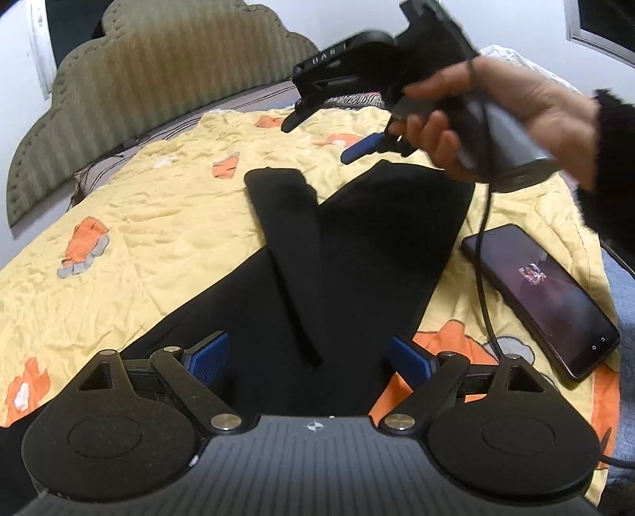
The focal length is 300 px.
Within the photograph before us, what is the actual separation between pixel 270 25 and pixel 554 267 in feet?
6.251

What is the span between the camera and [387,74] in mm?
180

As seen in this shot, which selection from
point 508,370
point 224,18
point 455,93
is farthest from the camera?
point 224,18

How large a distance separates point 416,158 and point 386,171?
7.4 cm

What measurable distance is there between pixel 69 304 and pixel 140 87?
1.213 metres

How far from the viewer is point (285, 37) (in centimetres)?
145.3

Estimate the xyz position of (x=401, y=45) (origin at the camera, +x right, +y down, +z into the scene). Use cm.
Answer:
(6.1, -15.5, 15.9)

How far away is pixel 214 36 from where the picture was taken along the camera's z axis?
1.118 metres

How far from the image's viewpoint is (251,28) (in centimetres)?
124.9

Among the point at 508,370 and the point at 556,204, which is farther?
the point at 556,204

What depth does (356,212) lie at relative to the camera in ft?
0.919

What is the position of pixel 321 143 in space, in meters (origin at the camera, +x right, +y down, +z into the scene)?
(0.012, -0.208, 0.471)

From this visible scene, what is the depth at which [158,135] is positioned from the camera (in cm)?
98.1

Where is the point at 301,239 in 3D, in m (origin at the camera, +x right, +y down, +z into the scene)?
(-0.011, -0.023, 0.254)

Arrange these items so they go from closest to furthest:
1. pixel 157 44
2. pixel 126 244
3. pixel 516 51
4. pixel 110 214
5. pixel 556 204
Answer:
pixel 556 204
pixel 126 244
pixel 110 214
pixel 516 51
pixel 157 44

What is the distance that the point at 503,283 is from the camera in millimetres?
194

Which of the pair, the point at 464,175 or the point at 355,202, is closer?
the point at 464,175

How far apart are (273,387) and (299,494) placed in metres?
0.131

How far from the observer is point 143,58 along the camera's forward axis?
0.907 metres

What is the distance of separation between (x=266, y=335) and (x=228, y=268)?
87 mm

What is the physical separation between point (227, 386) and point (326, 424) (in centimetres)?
12.7

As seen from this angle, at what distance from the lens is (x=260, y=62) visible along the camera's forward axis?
1.408 meters

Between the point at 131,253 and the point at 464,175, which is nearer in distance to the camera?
the point at 464,175
